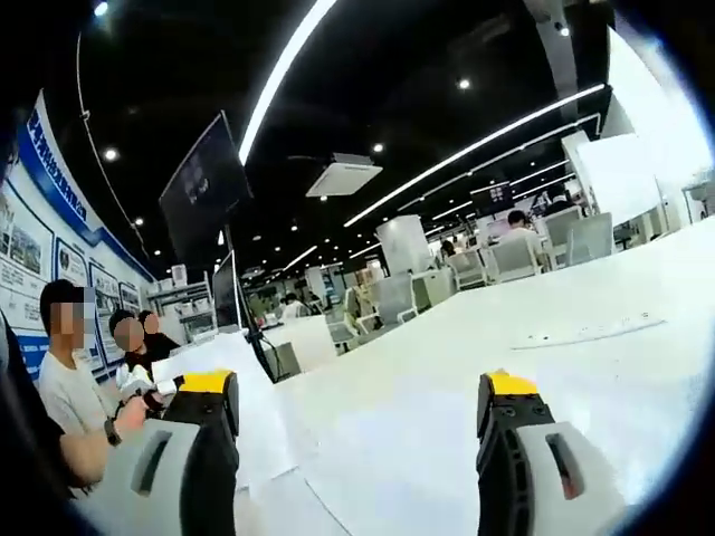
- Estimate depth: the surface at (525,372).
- It's 23.6 centimetres away.
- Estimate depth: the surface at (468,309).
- It's 68.9 centimetres away.
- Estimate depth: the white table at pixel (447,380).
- It's 31.7 centimetres away.
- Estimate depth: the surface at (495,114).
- It's 251.8 centimetres away.
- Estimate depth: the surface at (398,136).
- It's 295.8 centimetres away.
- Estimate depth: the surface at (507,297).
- It's 63.4 centimetres away.
